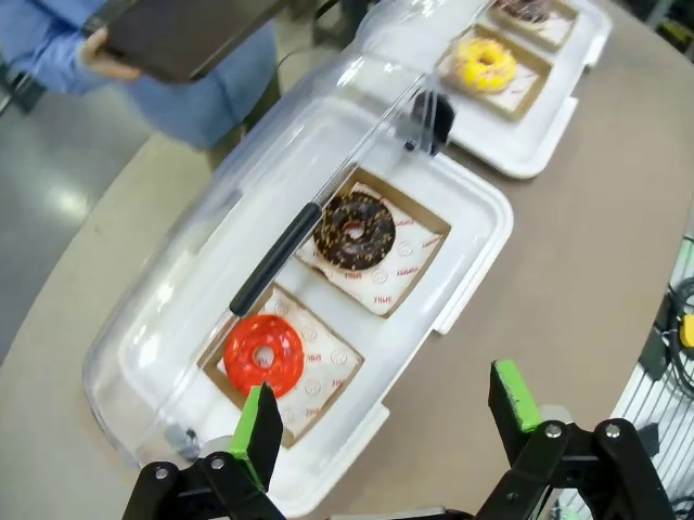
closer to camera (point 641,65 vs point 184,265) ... point 184,265
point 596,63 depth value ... 51 centimetres
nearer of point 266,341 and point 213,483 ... point 213,483
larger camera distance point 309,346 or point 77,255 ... point 77,255
